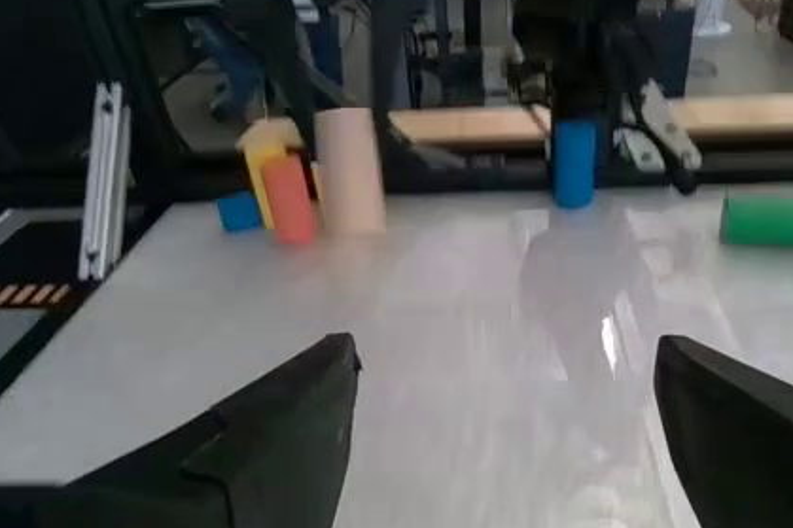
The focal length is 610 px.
The correct sideways move for the gripper to avoid the blue cylinder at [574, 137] is to the left.
Side of the blue block at [239, 207] the gripper is on (as seen in the image): right
